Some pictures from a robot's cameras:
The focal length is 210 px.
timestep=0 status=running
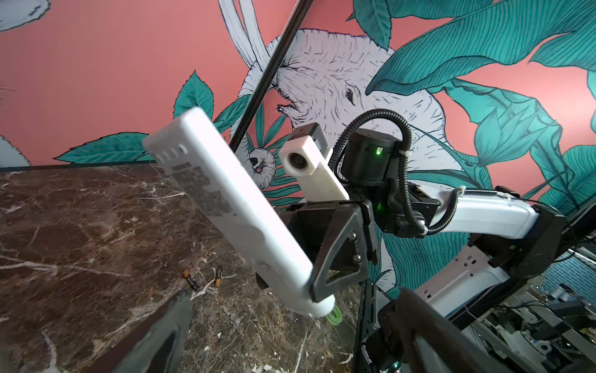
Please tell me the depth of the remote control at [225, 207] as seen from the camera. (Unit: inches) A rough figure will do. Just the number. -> 5
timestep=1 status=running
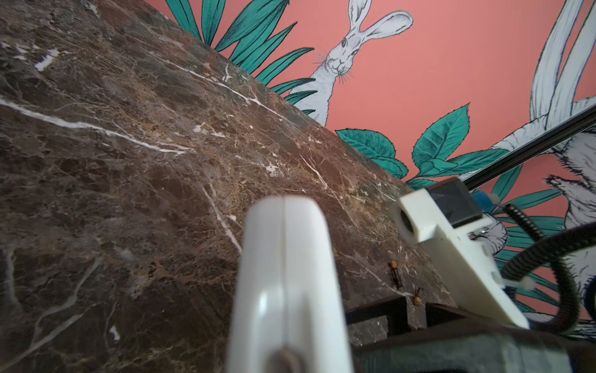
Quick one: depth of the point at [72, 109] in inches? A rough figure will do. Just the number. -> 8
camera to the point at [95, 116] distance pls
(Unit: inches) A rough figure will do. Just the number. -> 8
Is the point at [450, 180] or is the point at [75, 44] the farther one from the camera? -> point at [75, 44]
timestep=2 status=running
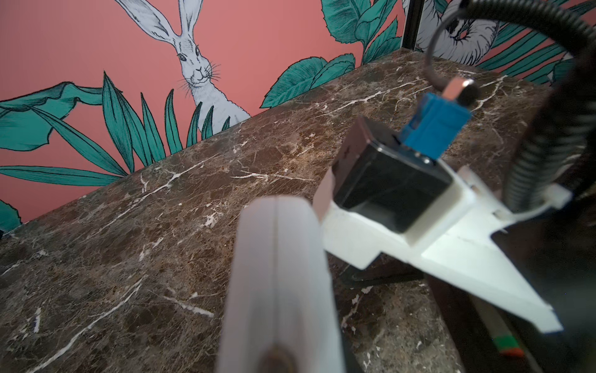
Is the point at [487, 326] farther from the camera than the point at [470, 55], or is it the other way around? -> point at [470, 55]
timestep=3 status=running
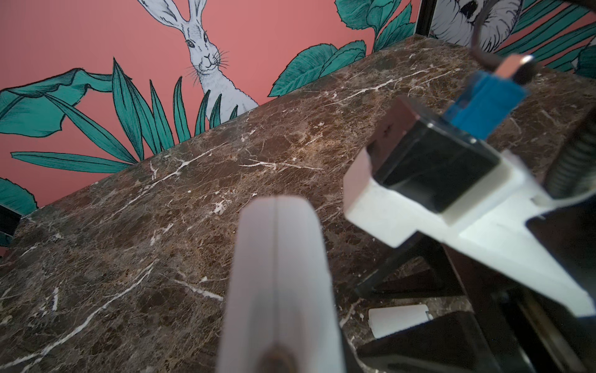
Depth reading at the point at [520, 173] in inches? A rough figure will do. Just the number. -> 3
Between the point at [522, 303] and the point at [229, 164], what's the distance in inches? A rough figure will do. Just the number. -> 16
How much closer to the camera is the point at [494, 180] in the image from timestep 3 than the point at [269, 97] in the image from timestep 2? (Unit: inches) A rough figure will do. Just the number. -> 21
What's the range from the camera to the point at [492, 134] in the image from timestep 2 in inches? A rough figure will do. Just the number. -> 15
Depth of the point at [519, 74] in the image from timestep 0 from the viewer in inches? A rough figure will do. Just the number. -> 22
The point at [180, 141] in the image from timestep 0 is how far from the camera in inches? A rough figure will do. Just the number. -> 4
